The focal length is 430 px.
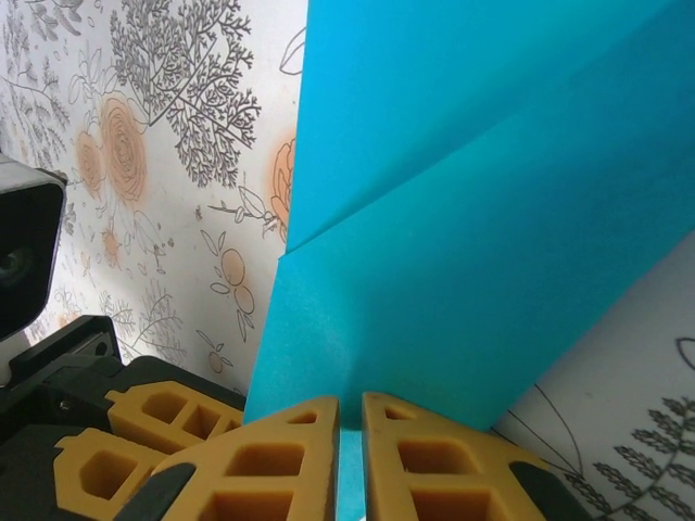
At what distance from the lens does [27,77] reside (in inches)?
8.93

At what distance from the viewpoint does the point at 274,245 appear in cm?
11.0

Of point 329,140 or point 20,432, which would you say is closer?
point 329,140

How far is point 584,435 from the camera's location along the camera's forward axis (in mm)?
66

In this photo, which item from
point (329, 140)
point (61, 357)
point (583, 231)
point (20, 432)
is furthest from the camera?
point (61, 357)

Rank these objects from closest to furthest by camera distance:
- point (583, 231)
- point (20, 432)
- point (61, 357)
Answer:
1. point (583, 231)
2. point (20, 432)
3. point (61, 357)

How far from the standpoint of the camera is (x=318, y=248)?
87 millimetres

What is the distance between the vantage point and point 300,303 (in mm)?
95

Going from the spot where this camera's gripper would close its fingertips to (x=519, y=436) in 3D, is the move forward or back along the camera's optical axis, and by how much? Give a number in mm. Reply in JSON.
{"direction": "back", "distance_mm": 19}

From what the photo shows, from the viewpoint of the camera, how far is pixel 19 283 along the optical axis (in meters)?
0.11

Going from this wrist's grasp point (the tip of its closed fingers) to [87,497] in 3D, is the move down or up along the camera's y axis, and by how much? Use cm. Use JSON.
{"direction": "down", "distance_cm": 1.7}

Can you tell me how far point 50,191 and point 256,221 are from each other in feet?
0.16

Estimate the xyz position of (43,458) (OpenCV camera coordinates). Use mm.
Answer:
(-70, 46, 98)

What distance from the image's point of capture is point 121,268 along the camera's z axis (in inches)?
7.68

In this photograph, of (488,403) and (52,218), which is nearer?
(488,403)

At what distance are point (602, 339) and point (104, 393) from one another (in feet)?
0.40

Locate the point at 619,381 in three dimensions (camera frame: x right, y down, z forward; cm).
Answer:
(3.9, 1.8, 6.1)

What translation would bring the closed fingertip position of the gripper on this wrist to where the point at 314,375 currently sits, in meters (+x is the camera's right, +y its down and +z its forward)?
(-0.008, -0.008, 0.004)

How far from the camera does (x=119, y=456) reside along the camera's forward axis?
0.10 metres

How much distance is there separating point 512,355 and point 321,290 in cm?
3.9

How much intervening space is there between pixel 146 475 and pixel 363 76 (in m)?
0.10

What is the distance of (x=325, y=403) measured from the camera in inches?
3.36

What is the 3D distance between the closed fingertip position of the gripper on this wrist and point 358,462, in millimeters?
13

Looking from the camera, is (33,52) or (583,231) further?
(33,52)

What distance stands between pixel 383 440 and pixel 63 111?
216mm

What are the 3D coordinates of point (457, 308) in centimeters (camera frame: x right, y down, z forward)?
(1.8, 0.8, 7.3)

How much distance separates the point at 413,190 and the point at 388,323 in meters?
0.03
